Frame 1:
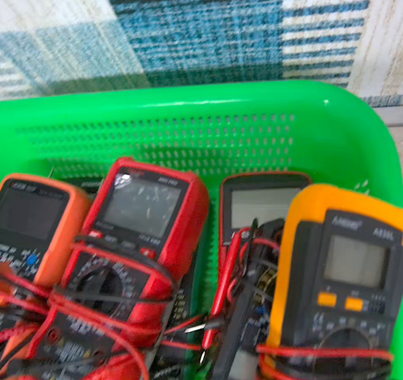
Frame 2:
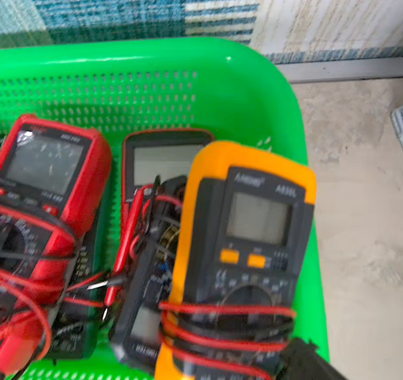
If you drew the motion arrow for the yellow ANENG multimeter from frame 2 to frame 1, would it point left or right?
right
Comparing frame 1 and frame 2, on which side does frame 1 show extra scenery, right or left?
left
